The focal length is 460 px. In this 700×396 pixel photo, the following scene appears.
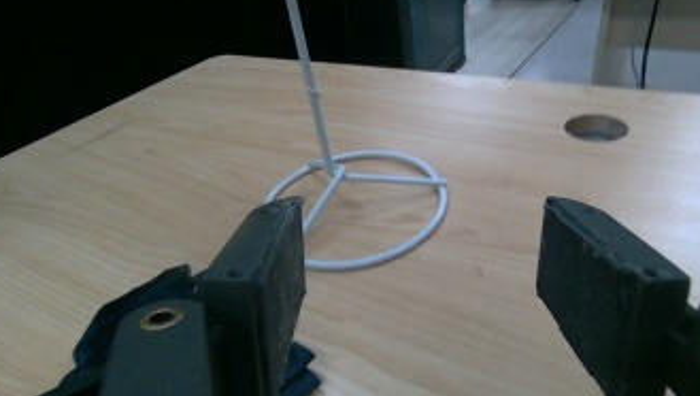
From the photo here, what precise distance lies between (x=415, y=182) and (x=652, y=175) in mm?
165

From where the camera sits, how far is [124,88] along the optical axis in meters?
1.170

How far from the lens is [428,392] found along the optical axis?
0.685 feet

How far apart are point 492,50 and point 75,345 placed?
7.988ft

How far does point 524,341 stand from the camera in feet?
0.724

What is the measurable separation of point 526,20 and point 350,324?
2.866 metres

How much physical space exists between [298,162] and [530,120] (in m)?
0.206

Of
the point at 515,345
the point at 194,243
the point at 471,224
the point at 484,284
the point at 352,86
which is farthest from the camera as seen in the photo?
the point at 352,86

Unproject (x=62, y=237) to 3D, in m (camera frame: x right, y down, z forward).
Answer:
(-0.221, 0.031, 0.373)

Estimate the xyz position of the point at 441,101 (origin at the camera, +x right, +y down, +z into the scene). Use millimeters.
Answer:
(92, -97, 458)

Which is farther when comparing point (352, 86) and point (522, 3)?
point (522, 3)

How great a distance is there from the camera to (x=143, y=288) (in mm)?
269

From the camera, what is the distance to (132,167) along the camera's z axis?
453 millimetres

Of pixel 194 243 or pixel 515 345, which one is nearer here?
pixel 515 345

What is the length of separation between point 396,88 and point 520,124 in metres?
0.154

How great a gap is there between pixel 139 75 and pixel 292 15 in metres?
1.070

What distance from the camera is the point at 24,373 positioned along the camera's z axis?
0.265 metres

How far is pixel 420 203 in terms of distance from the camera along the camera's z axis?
32.5 cm

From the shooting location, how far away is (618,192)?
29.8 cm

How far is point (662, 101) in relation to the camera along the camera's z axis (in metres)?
0.385

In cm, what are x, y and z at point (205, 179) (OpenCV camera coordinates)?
(-12.3, -1.5, 40.8)

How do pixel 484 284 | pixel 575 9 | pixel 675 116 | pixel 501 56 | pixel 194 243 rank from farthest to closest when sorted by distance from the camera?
pixel 575 9, pixel 501 56, pixel 675 116, pixel 194 243, pixel 484 284

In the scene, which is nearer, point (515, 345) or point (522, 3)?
point (515, 345)
